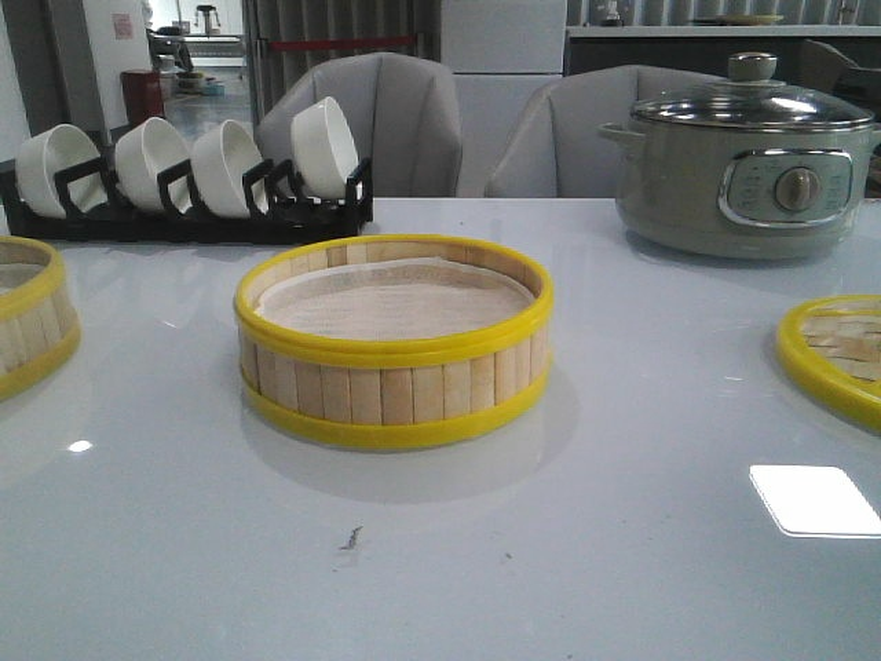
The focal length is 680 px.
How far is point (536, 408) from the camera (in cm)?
44.8
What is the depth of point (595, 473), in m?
0.387
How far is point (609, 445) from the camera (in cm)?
41.0
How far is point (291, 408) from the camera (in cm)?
40.8
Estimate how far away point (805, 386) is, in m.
0.450
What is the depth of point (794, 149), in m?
0.622
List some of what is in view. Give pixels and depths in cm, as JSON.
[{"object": "yellow woven bamboo steamer lid", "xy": [832, 346], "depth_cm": 47.1}, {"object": "white steamer liner paper", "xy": [390, 299], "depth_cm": 54.6}, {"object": "green electric cooking pot", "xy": [786, 190], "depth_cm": 62.4}, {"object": "black dish rack", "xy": [271, 216], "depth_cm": 75.7}, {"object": "glass pot lid", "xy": [752, 94], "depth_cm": 69.8}]
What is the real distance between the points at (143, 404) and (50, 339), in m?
0.091
